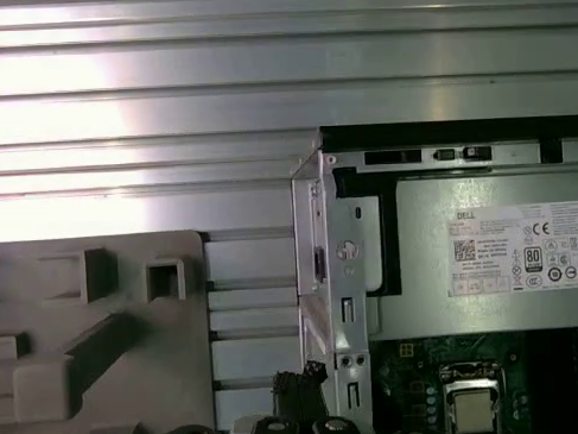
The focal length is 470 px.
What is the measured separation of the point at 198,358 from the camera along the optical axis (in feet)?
1.211

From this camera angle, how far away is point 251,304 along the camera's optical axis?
37.9 cm

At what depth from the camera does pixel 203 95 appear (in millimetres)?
377

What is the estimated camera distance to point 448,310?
0.231 meters

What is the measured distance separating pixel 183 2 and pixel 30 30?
0.416 feet

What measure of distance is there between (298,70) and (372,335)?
0.777 feet

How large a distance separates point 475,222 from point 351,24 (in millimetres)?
227

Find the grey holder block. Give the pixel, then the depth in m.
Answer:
(44, 363), 0.229 m

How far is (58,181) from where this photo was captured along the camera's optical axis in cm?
36.8

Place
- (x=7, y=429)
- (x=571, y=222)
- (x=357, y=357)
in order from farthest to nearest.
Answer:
(x=7, y=429)
(x=571, y=222)
(x=357, y=357)

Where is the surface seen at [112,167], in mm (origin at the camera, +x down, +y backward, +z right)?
(-40, -371, -142)

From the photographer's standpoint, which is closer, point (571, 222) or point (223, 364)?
point (571, 222)

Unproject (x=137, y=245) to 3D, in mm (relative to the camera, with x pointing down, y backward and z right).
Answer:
(22, -366, -120)

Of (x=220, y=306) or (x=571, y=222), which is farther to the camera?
(x=220, y=306)

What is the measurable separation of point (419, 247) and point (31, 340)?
305 mm

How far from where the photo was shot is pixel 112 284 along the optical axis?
36.4 centimetres

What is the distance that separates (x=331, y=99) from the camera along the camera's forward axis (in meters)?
0.385

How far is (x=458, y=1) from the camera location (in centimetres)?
39.4
